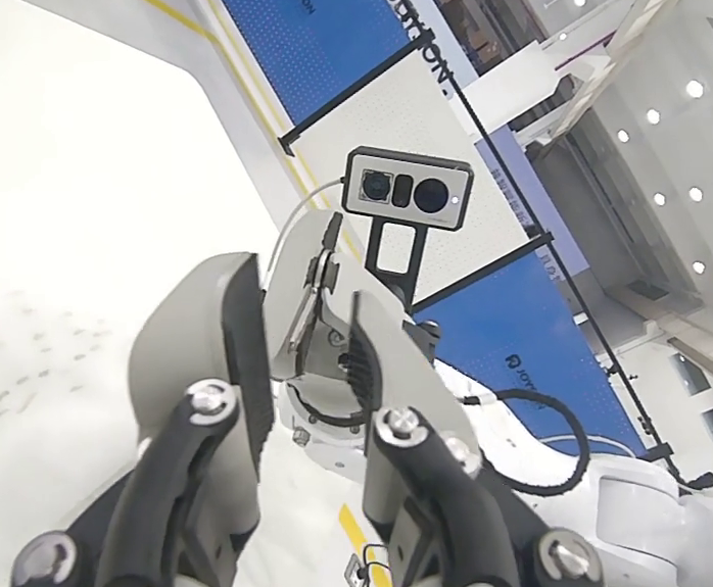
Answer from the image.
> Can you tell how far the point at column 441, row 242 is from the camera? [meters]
I'd estimate 3.018 m.
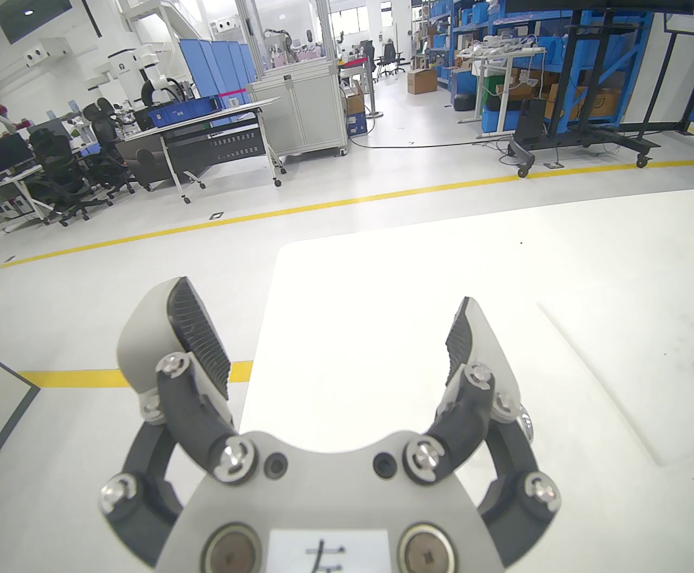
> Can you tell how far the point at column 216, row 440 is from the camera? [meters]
I'd estimate 0.062 m.
